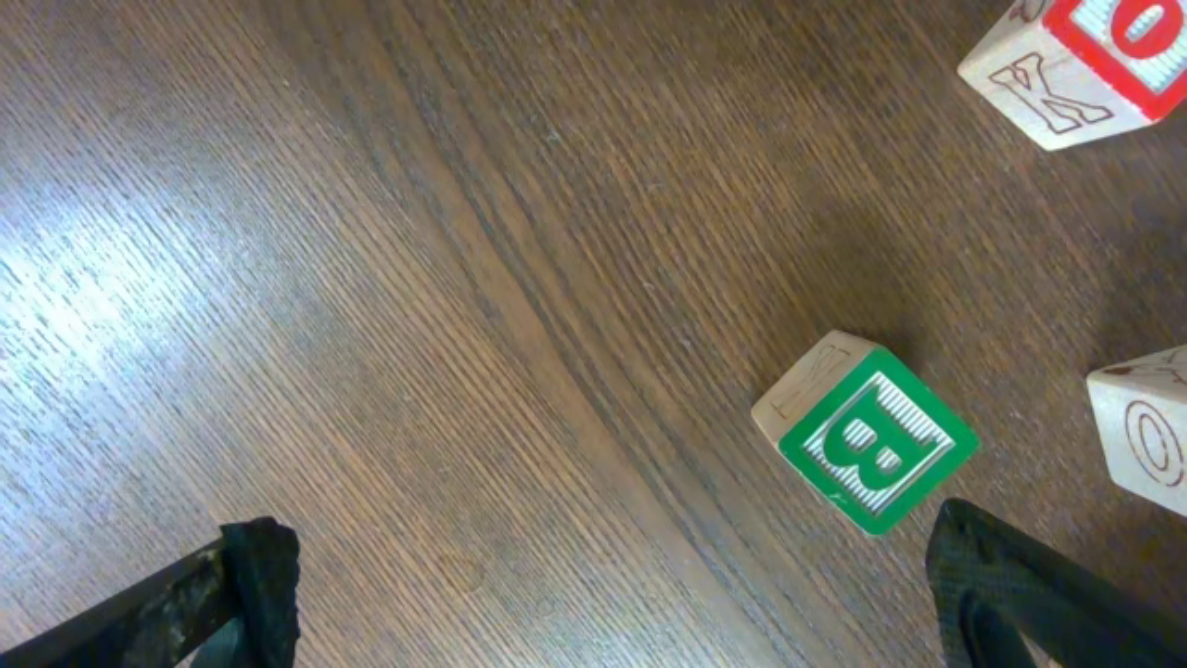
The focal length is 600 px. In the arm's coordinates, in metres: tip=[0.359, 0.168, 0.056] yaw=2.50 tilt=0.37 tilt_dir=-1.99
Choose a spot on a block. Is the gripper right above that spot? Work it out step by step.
Block: at (1078, 64)
Spot straight below the gripper: (620, 415)
Gap right in the picture ≈ 0.112 m
Gap up in the picture ≈ 0.095 m
Picture right, in the arm's axes = (cos(yaw), sin(yaw)) = (cos(2.50), sin(2.50)) = (-0.801, 0.598)
Picture up, in the arm's axes = (-sin(yaw), cos(yaw)) = (-0.598, -0.801)
Move = gap right × picture right + gap up × picture up = 0.112 × (-0.801, 0.598) + 0.095 × (-0.598, -0.801) = (-0.147, -0.009) m
New position = tip + move = (0.359, 0.168) + (-0.147, -0.009) = (0.212, 0.159) m
Length of the move = √((-0.147)² + (-0.009)²) = 0.147 m
Lined up (within 0.02 m)? 0.147 ≥ 0.02, so no
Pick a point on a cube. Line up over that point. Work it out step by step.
Cube: at (850, 416)
Spot straight below the gripper: (620, 415)
Gap right in the picture ≈ 0.062 m
Gap up in the picture ≈ 0.007 m
Picture right, in the arm's axes = (cos(yaw), sin(yaw)) = (cos(2.50), sin(2.50)) = (-0.801, 0.598)
Picture up, in the arm's axes = (-sin(yaw), cos(yaw)) = (-0.598, -0.801)
Move = gap right × picture right + gap up × picture up = 0.062 × (-0.801, 0.598) + 0.007 × (-0.598, -0.801) = (-0.054, 0.031) m
New position = tip + move = (0.359, 0.168) + (-0.054, 0.031) = (0.305, 0.199) m
Length of the move = √((-0.054)² + 0.031²) = 0.062 m
Lined up to begin with (within 0.02 m)? 0.062 ≥ 0.02, so no
